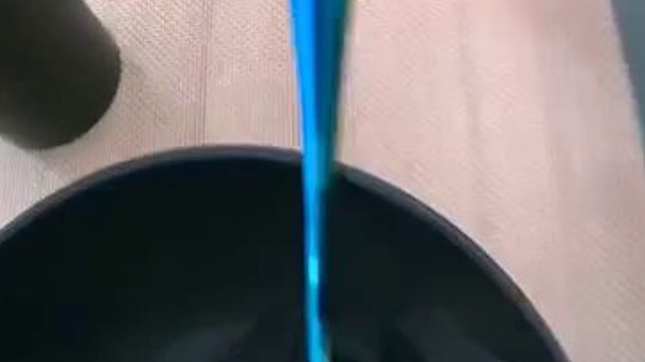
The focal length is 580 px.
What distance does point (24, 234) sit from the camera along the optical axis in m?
0.121

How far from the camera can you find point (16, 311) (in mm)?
128

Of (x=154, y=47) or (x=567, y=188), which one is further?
(x=154, y=47)

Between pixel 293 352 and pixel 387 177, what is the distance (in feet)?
0.371

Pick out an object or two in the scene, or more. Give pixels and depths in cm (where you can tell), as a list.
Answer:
- thin blue utensil (314, 116)
- handle (309, 11)
- bowl (109, 305): 14.1 cm

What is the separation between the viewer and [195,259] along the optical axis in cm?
14.1

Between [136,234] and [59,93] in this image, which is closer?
[136,234]

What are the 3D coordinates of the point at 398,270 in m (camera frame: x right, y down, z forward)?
(0.016, 0.019, 0.121)

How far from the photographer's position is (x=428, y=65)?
8.00 inches

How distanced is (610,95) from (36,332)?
181 mm

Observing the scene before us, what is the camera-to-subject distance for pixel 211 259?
0.141 m

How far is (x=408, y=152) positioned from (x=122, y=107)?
0.109 meters

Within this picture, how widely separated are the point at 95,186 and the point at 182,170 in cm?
1.9

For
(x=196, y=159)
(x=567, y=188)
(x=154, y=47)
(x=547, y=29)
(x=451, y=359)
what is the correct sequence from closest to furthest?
(x=451, y=359)
(x=196, y=159)
(x=567, y=188)
(x=547, y=29)
(x=154, y=47)

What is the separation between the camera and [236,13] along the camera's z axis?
224 millimetres

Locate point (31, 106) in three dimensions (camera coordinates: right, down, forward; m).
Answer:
(-0.100, -0.026, 0.195)

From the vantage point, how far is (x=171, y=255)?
13.9cm

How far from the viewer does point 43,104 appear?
0.198 m
